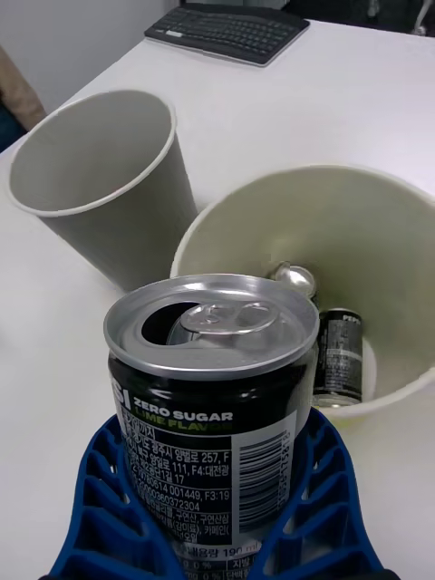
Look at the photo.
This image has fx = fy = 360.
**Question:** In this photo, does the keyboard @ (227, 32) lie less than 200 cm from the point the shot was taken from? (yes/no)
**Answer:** Yes

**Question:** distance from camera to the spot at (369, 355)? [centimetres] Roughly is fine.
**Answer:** 42 cm

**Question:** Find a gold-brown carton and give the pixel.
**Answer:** I don't see the gold-brown carton anywhere in the frame.

